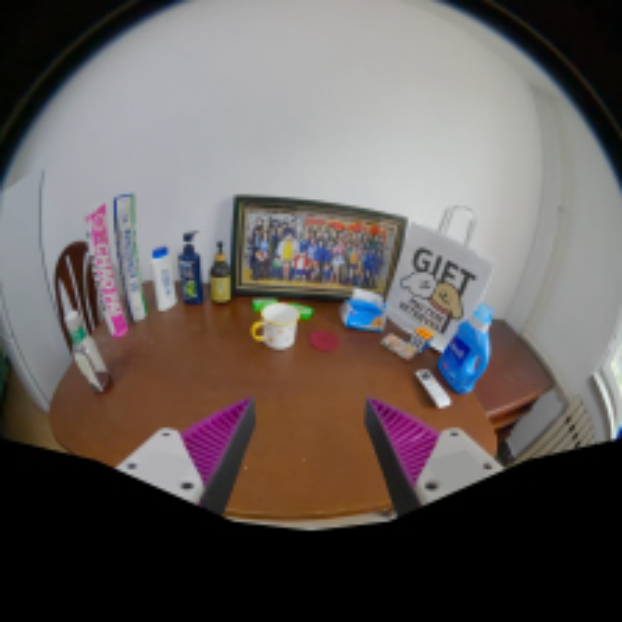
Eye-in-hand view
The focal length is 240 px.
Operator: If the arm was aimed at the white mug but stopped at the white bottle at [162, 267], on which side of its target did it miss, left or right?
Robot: left
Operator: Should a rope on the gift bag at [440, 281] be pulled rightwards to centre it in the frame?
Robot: no
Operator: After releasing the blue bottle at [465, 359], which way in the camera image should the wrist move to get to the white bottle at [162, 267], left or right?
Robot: left
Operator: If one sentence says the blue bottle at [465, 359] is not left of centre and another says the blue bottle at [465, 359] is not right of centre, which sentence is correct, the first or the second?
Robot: the first
